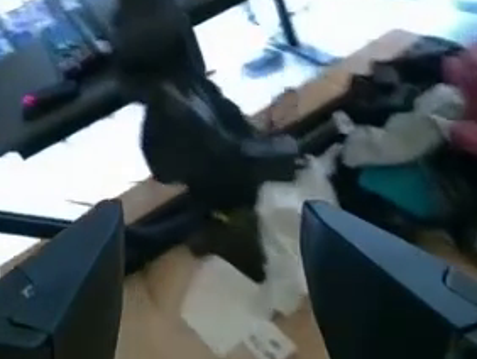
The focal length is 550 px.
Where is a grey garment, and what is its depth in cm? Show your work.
Pixel: (389, 144)
Edge pixels: (345, 164), (462, 104)
Size in the image = √((462 − 345)² + (164 − 104)²) = 131 px
Real size ≈ 13.6 cm
Distance = focal length × real size ÷ size in the image = 550 × 13.6 ÷ 131 = 57.1 cm
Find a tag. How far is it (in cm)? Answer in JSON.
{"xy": [269, 344], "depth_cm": 53.5}
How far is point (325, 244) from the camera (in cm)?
9.1
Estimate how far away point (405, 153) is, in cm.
56.8
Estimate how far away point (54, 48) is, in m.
1.372
